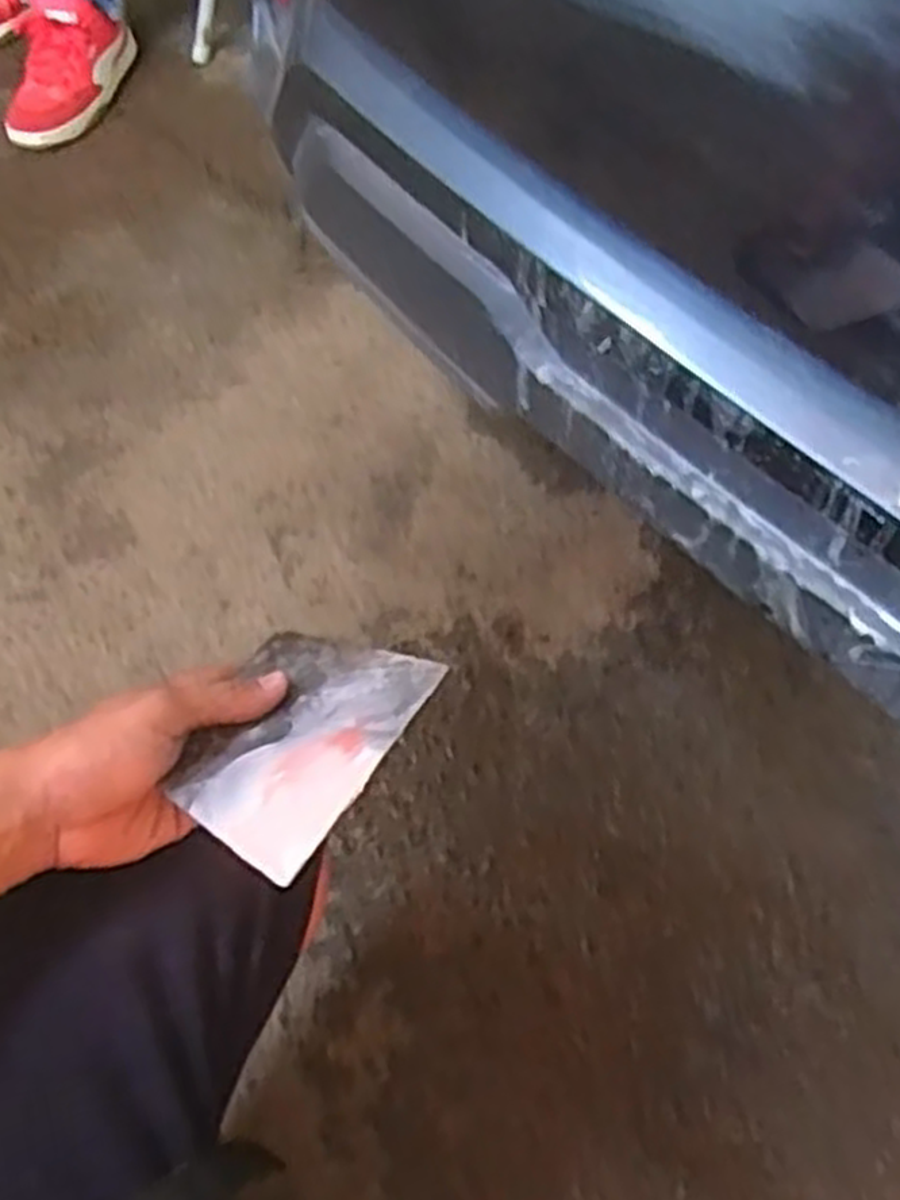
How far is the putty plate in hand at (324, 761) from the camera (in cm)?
52.6
